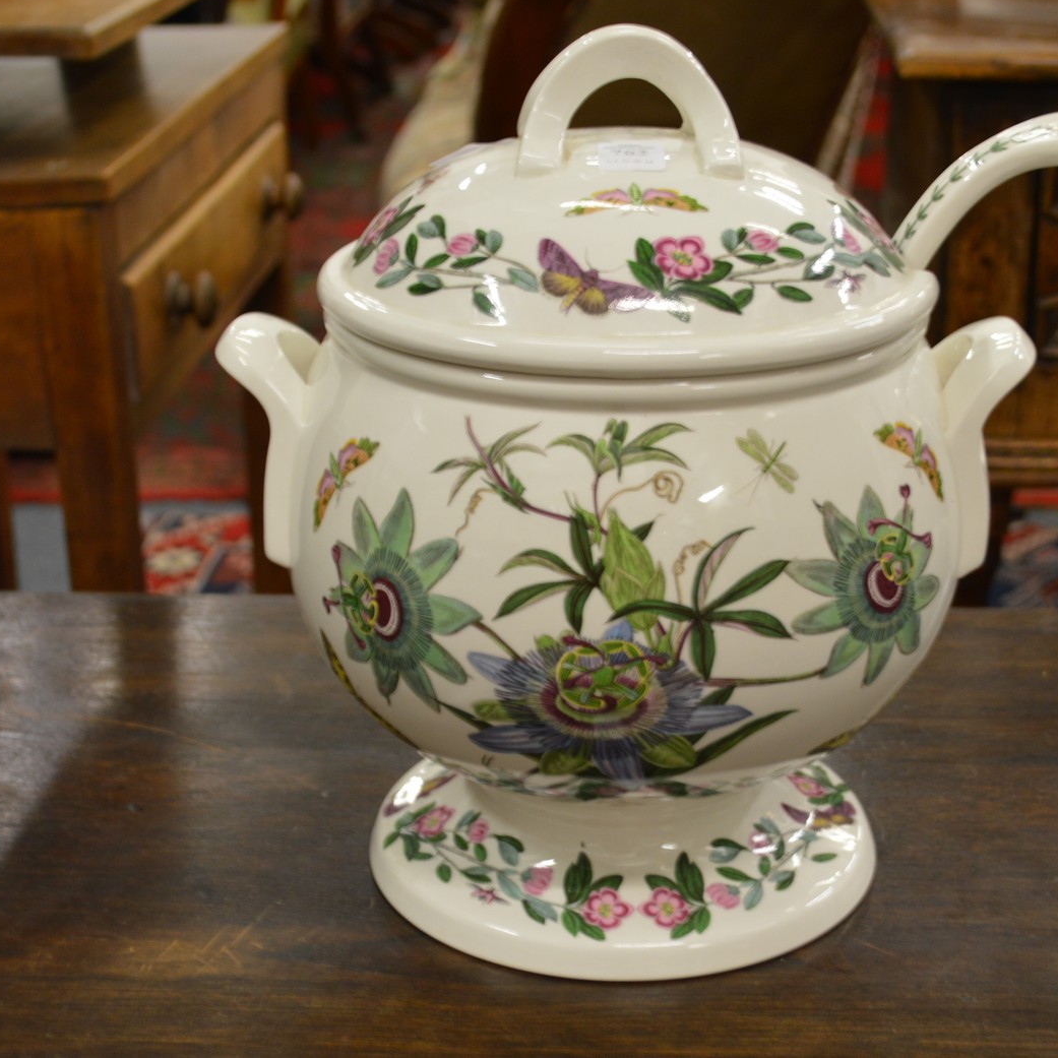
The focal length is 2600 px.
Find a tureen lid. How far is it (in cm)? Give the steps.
Pixel: (627, 243)
Opposite edges: (345, 248), (934, 284)
Span in the image = sqrt((934 - 345)**2 + (284 - 248)**2) = 590 px
True span ~ 21.5 cm
Depth = focal length * true span / span in the image = 2600 * 21.5 / 590 = 94.7 cm
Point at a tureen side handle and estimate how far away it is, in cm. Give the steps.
Pixel: (969, 408)
Opposite edges: (961, 576), (992, 317)
Span in the image = sqrt((992 - 961)**2 + (576 - 317)**2) = 261 px
True span ~ 10.1 cm
Depth = focal length * true span / span in the image = 2600 * 10.1 / 261 = 100.6 cm
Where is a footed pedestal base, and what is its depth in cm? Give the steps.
Pixel: (622, 873)
Opposite edges: (375, 873), (869, 873)
Span in the image = 869 - 375 = 494 px
True span ~ 19.8 cm
Depth = focal length * true span / span in the image = 2600 * 19.8 / 494 = 104.2 cm
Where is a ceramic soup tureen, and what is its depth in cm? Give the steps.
Pixel: (635, 517)
Opposite edges: (561, 975), (689, 53)
Span in the image = sqrt((689 - 561)**2 + (975 - 53)**2) = 931 px
True span ~ 34.1 cm
Depth = focal length * true span / span in the image = 2600 * 34.1 / 931 = 95.2 cm
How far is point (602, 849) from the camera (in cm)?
104.1
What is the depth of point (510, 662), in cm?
93.2
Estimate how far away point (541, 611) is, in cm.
92.1
